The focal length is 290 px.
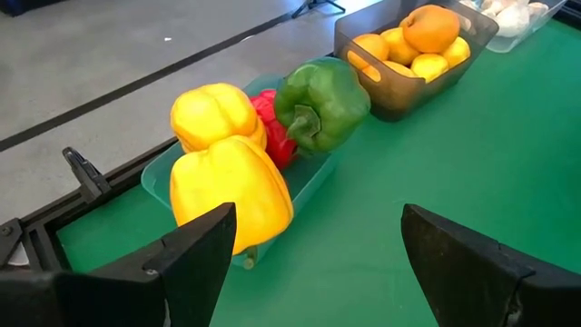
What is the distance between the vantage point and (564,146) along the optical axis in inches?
14.88

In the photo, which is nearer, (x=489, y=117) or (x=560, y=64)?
(x=489, y=117)

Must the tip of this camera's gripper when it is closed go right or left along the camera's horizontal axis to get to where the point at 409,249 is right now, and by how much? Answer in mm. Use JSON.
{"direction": "right", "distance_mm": 30}

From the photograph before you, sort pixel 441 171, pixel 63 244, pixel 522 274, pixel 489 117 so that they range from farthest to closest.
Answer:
pixel 489 117
pixel 441 171
pixel 63 244
pixel 522 274

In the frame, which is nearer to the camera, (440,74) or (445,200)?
(445,200)

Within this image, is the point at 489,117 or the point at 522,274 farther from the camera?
the point at 489,117

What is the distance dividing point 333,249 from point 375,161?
0.403 ft

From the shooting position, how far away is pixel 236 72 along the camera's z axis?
170.4 cm

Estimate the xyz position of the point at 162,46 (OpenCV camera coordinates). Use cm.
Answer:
(-81.2, -74.0, 180.9)

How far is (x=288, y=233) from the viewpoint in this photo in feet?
0.997

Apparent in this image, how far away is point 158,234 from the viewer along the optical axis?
0.980ft

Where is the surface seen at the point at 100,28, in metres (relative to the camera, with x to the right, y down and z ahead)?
(-1.257, -0.897, 1.896)

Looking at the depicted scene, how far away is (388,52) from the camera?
411mm

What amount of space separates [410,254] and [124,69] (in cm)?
198.3

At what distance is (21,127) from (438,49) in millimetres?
1872

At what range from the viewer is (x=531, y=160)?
36.4cm

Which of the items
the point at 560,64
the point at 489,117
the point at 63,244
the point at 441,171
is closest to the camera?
the point at 63,244

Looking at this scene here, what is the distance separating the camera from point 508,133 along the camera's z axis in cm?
38.8

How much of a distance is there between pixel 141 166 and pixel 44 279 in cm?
32.4

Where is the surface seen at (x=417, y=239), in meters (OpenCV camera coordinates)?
(0.041, 0.024, 0.096)

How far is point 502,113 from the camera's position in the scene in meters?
0.406

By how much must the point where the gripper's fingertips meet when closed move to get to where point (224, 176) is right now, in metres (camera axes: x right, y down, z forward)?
(-0.052, -0.013, 0.072)

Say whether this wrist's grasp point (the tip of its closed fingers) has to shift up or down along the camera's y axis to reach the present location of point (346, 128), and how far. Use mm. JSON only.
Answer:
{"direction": "up", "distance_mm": 50}

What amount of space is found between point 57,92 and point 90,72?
201 millimetres

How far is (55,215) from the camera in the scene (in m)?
0.291

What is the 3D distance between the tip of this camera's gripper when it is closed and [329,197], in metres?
0.221

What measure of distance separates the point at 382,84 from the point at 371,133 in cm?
6.3
